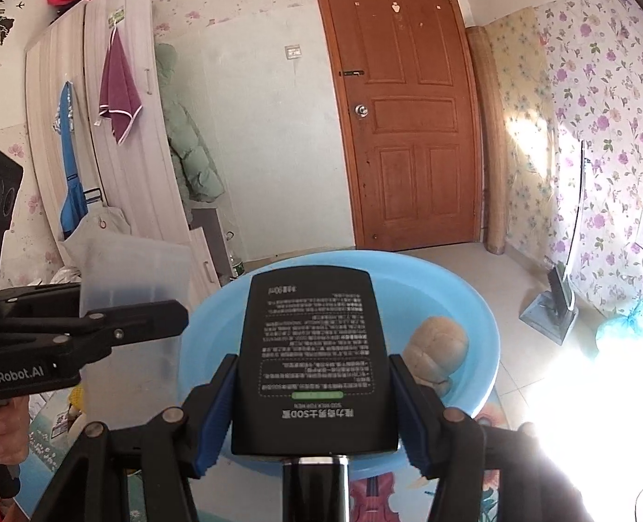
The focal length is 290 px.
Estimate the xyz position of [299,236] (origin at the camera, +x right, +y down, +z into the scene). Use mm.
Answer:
(-133, -147, 1711)

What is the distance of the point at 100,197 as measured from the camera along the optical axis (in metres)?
0.778

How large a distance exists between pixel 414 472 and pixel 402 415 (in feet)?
0.462

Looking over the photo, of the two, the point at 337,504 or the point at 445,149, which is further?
the point at 445,149

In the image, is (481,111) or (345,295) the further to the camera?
(481,111)

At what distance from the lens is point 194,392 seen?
7.9cm

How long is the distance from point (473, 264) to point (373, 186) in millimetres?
745

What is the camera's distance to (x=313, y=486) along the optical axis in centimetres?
7.0

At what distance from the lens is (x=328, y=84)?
1.341 m

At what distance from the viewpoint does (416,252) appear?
1740 millimetres

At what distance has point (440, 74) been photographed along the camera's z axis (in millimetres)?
1312

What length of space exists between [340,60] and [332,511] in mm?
1697

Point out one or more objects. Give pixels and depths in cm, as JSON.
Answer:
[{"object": "tan plush toy", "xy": [436, 347], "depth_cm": 16.9}, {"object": "wooden door", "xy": [409, 133], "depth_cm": 147.4}, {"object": "label packet", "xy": [315, 358], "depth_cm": 10.1}, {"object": "basin", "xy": [479, 304], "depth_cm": 19.6}]

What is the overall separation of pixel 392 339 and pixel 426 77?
1.647m

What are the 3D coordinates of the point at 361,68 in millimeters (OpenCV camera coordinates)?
(225, -1064, 1305)

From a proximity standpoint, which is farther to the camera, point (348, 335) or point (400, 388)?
point (348, 335)

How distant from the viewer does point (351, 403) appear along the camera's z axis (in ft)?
0.290

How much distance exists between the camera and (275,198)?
1.600m
